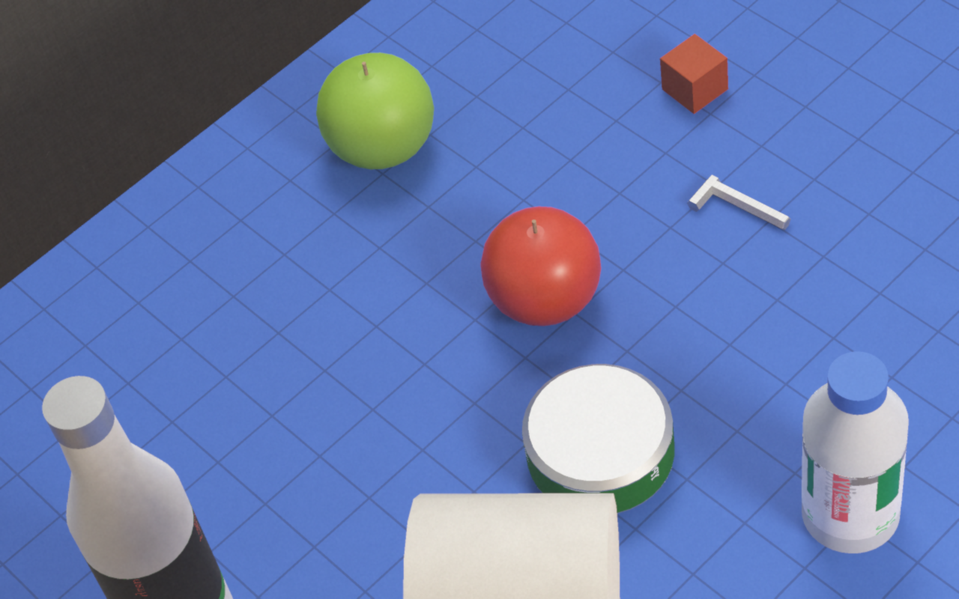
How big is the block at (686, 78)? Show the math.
True size ≈ 4.4 cm
Opposite edges: (667, 93), (721, 53)
Size in pixels = √((721 - 667)² + (93 - 53)²) = 67 px
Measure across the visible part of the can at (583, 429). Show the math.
True size ≈ 8.7 cm
Opposite edges: (524, 414), (674, 454)
Size in pixels = √((674 - 524)² + (454 - 414)²) = 155 px
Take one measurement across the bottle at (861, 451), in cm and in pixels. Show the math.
True size ≈ 5.2 cm
Opposite edges: (802, 449), (905, 454)
Size in pixels = √((905 - 802)² + (454 - 449)²) = 103 px
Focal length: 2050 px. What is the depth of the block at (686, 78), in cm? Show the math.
Depth = focal length × true size / size in pixels = 2050 × 4.4 / 67 = 134.6 cm
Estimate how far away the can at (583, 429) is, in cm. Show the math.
Depth = focal length × true size / size in pixels = 2050 × 8.7 / 155 = 115.1 cm
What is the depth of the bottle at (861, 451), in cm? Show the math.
Depth = focal length × true size / size in pixels = 2050 × 5.2 / 103 = 103.5 cm
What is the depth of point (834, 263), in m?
1.240
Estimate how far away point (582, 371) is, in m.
1.172
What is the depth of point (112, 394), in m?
1.245
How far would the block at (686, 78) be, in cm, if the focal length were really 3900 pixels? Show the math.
Depth = focal length × true size / size in pixels = 3900 × 4.4 / 67 = 256.1 cm
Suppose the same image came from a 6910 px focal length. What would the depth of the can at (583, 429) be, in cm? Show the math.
Depth = focal length × true size / size in pixels = 6910 × 8.7 / 155 = 387.9 cm
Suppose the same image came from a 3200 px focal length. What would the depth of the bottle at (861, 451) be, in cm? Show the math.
Depth = focal length × true size / size in pixels = 3200 × 5.2 / 103 = 161.6 cm
